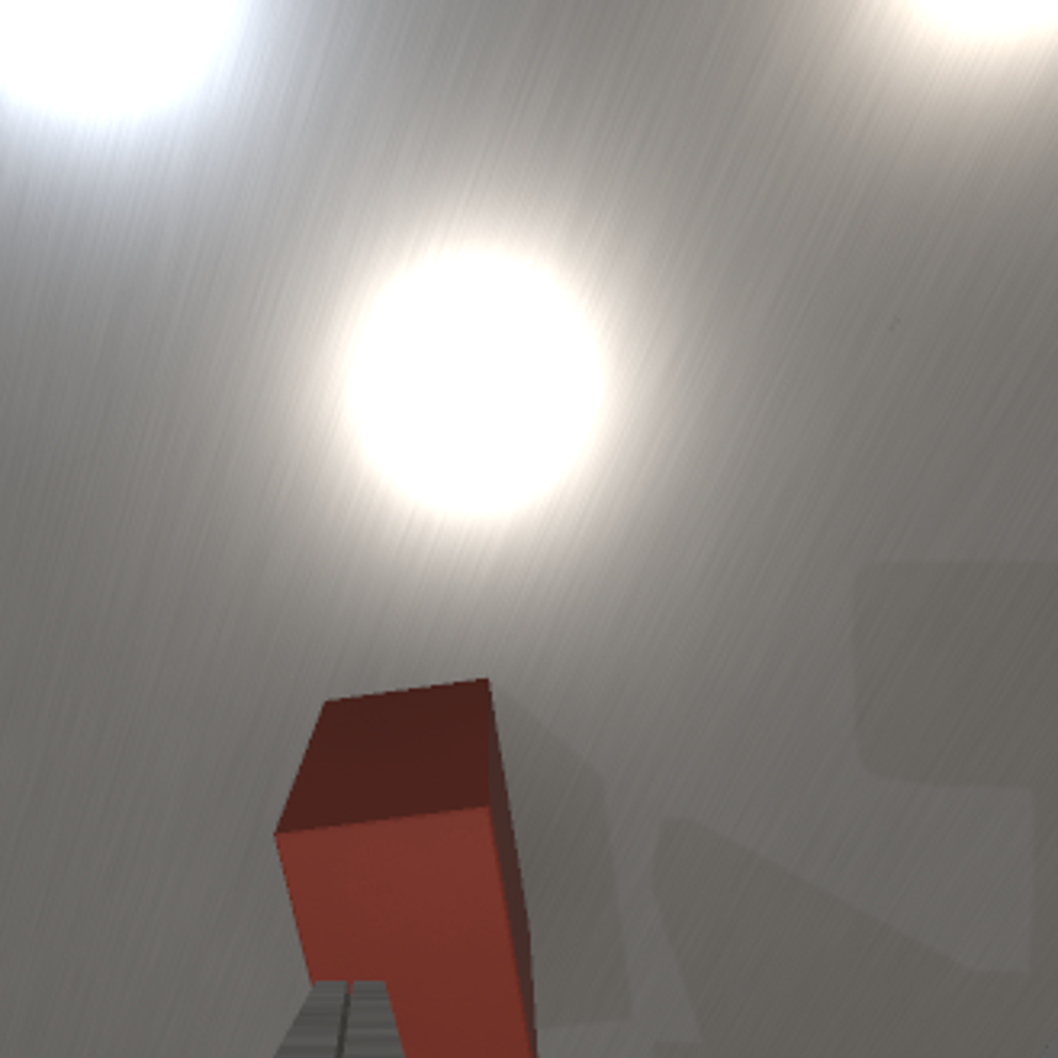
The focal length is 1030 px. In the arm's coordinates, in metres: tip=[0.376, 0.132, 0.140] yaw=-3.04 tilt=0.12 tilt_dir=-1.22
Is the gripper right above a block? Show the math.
Block: pixel (419, 889)
Going straight down, the gripper lands at: (424, 635)
Gap right in the picture ≈ 0.002 m
Gap up in the picture ≈ -0.023 m
Picture right, in the arm's axes = (cos(yaw), sin(yaw)) = (cos(-3.04), sin(-3.04)) = (-0.995, -0.101)
Picture up, in the arm's axes = (-sin(yaw), cos(yaw)) = (0.101, -0.995)
Move = gap right · picture right + gap up · picture up = 0.002 · (-0.995, -0.101) + (-0.023) · (0.101, -0.995) = (-0.004, 0.023) m
New position = tip + move = (0.376, 0.132) + (-0.004, 0.023) = (0.372, 0.155) m
Length of the move = √((-0.004)² + 0.023²) = 0.023 m
Lined up (within 0.02 m)? 0.023 ≥ 0.02, so no
